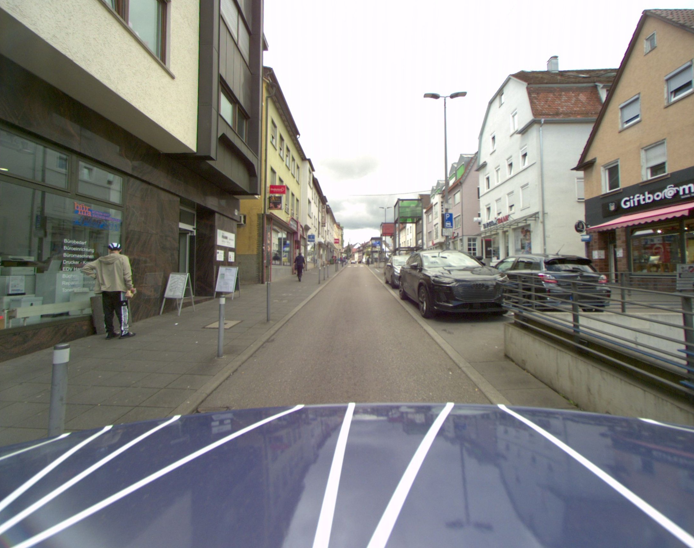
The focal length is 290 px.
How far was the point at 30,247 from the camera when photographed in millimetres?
7445

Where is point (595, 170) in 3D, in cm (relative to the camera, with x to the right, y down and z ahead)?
(1279, -530, 1446)

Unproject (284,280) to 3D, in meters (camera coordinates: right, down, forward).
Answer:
(-3.79, 0.36, 17.80)

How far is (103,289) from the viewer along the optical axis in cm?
506

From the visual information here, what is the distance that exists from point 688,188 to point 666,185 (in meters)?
1.06

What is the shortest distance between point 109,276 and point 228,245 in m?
5.86

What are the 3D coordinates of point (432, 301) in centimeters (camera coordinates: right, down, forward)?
(185, 58, 630)

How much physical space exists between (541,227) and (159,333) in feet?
70.8

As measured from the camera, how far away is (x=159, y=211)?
7.02 m

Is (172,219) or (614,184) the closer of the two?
(172,219)

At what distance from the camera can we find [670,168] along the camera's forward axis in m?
10.9

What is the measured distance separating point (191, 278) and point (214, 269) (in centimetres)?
75

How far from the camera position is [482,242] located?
3322cm

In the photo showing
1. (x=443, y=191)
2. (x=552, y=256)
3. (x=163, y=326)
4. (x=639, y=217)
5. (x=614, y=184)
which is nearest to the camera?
(x=163, y=326)

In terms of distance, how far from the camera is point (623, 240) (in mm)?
13155

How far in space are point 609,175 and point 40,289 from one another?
20854mm

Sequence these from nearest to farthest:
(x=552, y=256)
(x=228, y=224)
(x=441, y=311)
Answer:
(x=441, y=311) → (x=228, y=224) → (x=552, y=256)

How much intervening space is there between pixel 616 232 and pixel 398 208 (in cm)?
1190

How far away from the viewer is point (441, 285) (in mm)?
6072

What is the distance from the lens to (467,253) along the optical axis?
33140 mm

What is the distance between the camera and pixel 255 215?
1445cm

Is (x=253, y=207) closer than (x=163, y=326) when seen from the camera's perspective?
No

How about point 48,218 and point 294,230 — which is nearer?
point 48,218
